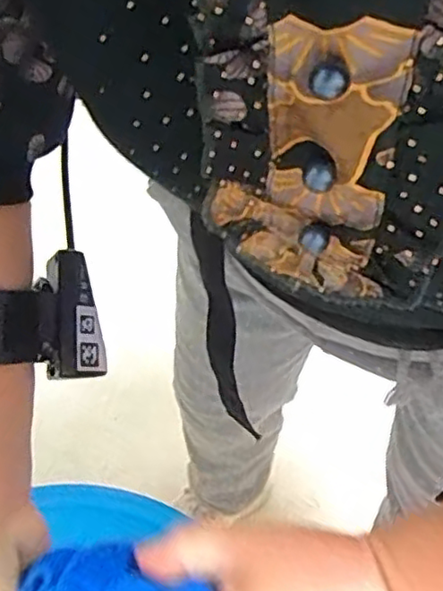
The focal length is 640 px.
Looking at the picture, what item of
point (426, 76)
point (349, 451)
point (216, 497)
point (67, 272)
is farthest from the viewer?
point (349, 451)

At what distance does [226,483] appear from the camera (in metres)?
0.884

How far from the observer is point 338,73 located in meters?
0.150

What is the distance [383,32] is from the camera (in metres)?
0.148

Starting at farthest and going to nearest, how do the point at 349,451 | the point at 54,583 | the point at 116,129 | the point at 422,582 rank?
the point at 349,451, the point at 54,583, the point at 422,582, the point at 116,129

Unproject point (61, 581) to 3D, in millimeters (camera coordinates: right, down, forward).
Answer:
(-74, 130, 297)

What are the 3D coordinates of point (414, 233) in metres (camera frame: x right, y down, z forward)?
(0.052, -0.018, 0.184)

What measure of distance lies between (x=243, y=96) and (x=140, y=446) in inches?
37.23

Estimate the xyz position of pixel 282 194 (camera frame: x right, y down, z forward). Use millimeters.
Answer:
(18, -31, 196)

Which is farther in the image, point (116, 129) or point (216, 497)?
point (216, 497)

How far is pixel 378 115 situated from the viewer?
0.538ft

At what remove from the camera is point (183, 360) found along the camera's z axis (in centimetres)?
66.1

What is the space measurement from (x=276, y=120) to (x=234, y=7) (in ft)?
0.116

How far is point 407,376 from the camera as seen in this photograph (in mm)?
419

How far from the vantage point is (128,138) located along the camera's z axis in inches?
8.99

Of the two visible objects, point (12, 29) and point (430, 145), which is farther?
point (12, 29)

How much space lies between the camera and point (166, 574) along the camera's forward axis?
291mm

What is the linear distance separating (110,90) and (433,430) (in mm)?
442

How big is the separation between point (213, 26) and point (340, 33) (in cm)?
3.1

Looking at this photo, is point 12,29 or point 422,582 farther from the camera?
point 422,582

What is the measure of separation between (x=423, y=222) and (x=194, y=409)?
1.796 feet

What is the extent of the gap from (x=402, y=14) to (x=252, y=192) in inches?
2.79

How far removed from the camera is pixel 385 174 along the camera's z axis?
0.575 feet
